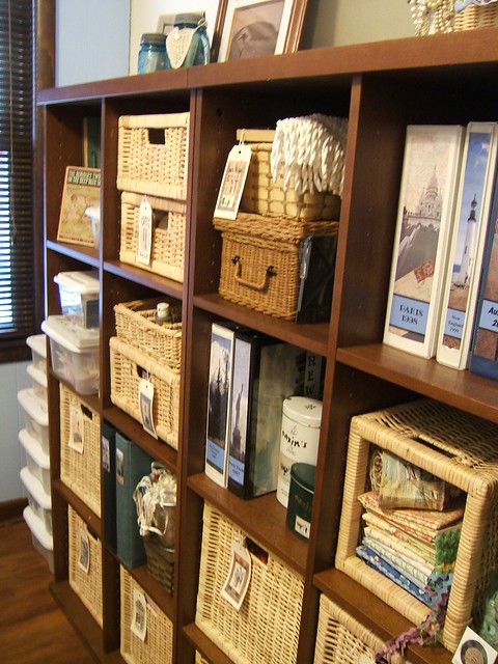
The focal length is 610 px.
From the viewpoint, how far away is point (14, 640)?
2074 millimetres

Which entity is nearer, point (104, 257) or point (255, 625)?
point (255, 625)

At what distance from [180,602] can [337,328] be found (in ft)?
2.96

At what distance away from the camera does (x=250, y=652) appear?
1319 mm

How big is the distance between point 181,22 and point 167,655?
5.55ft

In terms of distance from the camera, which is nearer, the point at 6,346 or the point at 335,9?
the point at 335,9

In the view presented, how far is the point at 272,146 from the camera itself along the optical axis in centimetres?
110

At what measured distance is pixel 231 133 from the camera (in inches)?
49.2

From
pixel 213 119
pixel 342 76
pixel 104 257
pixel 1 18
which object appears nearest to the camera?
pixel 342 76

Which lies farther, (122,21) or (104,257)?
(122,21)

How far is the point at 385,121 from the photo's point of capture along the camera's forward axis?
35.7 inches

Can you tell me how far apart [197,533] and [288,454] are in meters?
0.38

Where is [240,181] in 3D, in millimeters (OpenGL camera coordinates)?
(-17, 294, -1183)

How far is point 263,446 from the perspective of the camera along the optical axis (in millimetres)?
1297

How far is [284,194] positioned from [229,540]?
2.51 ft

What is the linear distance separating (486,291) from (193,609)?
1.10 meters

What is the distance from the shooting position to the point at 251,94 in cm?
125

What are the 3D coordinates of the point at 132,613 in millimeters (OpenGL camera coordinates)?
(-349, -841, -1814)

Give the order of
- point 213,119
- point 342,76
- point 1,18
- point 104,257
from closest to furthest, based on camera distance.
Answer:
point 342,76, point 213,119, point 104,257, point 1,18

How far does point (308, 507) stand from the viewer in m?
1.14

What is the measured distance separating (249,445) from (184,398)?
0.63 feet

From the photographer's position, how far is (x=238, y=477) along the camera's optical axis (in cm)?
130

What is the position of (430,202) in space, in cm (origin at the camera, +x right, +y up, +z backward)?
(27, 19, -89)
